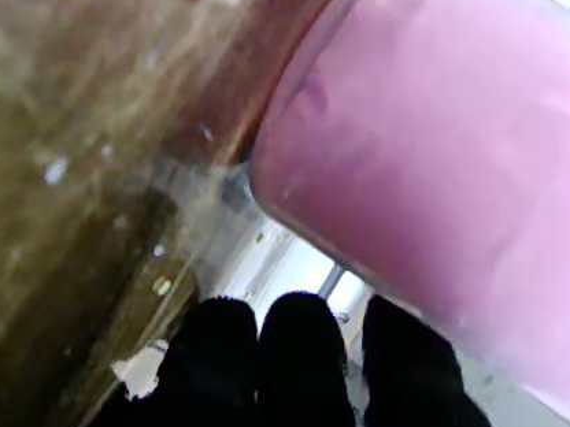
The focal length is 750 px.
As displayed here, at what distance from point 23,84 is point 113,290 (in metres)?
0.056

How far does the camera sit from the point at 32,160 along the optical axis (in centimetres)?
6.1

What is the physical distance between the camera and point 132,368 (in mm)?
152

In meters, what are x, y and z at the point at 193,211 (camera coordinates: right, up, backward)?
(-0.014, 0.001, -0.120)

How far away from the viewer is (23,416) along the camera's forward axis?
0.337 ft

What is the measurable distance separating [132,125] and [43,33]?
24mm

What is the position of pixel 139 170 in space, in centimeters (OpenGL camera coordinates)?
(-1.6, 0.5, -8.5)

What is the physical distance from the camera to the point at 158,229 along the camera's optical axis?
107 mm

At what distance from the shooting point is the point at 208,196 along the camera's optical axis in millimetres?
121

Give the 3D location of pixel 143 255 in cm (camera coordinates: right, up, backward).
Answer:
(-2.0, -0.6, -10.9)

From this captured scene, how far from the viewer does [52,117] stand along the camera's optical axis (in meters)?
0.059

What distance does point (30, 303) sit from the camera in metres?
0.079

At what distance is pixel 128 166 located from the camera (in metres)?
0.081

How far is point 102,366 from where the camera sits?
128 millimetres
